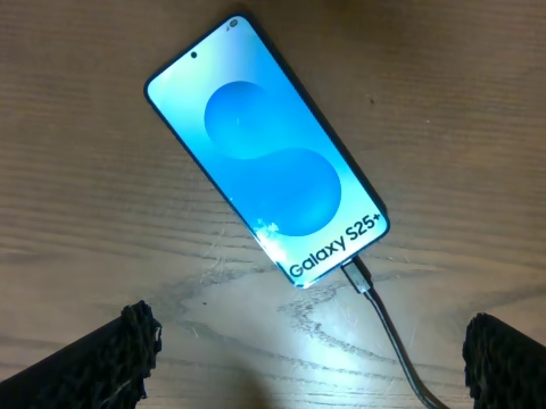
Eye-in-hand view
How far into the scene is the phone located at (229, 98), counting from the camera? Roughly 21.2 centimeters from the viewpoint.
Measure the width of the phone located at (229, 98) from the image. Close to 7.5 centimeters.
